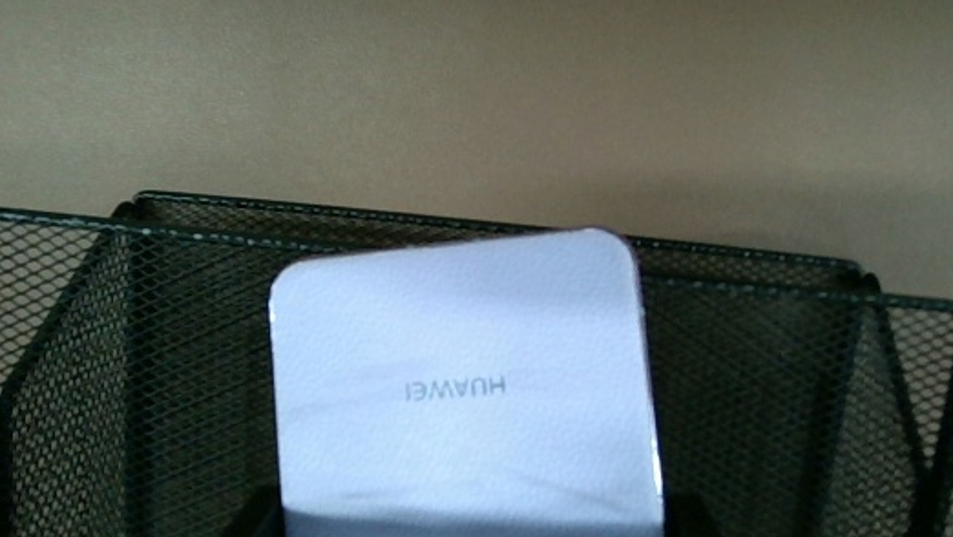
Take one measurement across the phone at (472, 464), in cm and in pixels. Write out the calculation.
Physical size ~ 7.3 cm
Endpoints: (280, 483), (658, 446)
Size in the image = sqrt((658 - 280)**2 + (483 - 446)**2) = 380 px
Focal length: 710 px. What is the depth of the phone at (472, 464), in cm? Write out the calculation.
Distance from the camera = focal length * physical size / size in the image = 710 * 7.3 / 380 = 13.6 cm
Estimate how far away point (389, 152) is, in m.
0.233
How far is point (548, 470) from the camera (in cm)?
13.3
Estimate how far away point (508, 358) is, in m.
0.136
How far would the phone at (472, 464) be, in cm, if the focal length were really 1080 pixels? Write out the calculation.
Distance from the camera = focal length * physical size / size in the image = 1080 * 7.3 / 380 = 20.7 cm
